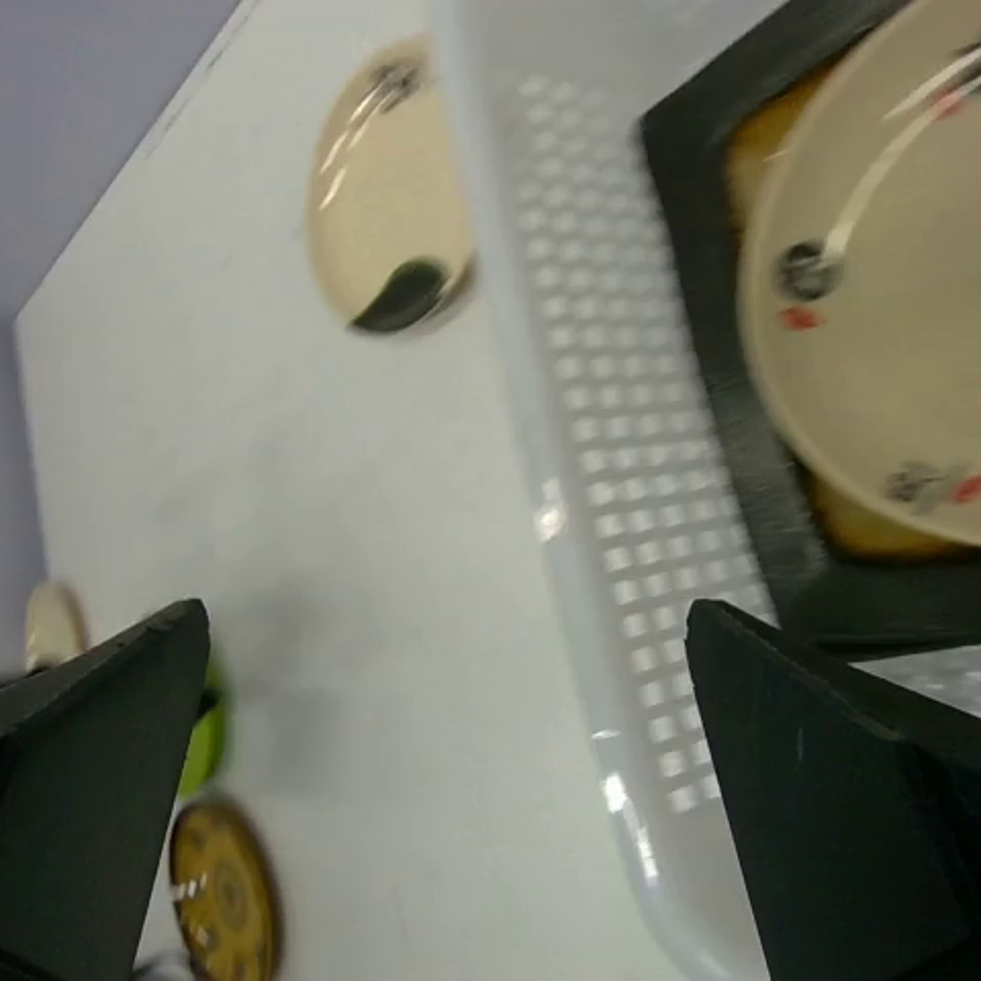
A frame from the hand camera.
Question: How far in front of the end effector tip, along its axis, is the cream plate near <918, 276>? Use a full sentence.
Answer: In the pointing direction, the distance still to close between the jaws and the cream plate near <918, 276> is 11.4 cm.

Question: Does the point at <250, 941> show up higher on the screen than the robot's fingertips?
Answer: No.

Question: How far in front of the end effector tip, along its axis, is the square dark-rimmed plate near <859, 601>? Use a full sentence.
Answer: In the pointing direction, the distance still to close between the jaws and the square dark-rimmed plate near <859, 601> is 5.3 cm.

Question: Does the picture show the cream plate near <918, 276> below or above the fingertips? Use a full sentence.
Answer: The cream plate near <918, 276> appears above the fingertips in the picture.

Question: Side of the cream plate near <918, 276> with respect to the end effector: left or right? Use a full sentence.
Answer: To reach the cream plate near <918, 276>, the hand has to go right.

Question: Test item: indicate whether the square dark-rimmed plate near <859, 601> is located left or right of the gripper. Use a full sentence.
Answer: To reach the square dark-rimmed plate near <859, 601>, the hand has to go right.

